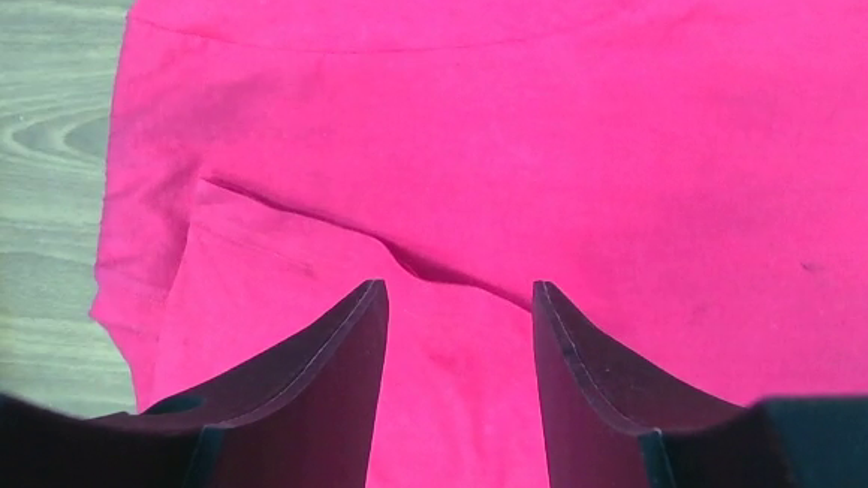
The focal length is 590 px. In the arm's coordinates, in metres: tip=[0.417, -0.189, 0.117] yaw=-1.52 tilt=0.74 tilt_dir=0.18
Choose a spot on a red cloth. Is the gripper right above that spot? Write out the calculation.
Red cloth: pixel (424, 74)
Spot straight below the gripper: (496, 233)
Error right in the image ≈ -0.029 m
Error up in the image ≈ 0.066 m
Image right, in the arm's axes = (cos(yaw), sin(yaw)) = (cos(-1.52), sin(-1.52)) = (0.051, -0.999)
Image up, in the arm's axes = (-sin(yaw), cos(yaw)) = (0.999, 0.051)
Move = error right × image right + error up × image up = -0.029 × (0.051, -0.999) + 0.066 × (0.999, 0.051) = (0.064, 0.032) m
Target = tip + move = (0.417, -0.189) + (0.064, 0.032) = (0.481, -0.157) m
Distance to move = √(0.064² + 0.032²) = 0.072 m
Lined up (within 0.02 m)? 0.072 ≥ 0.02, so no
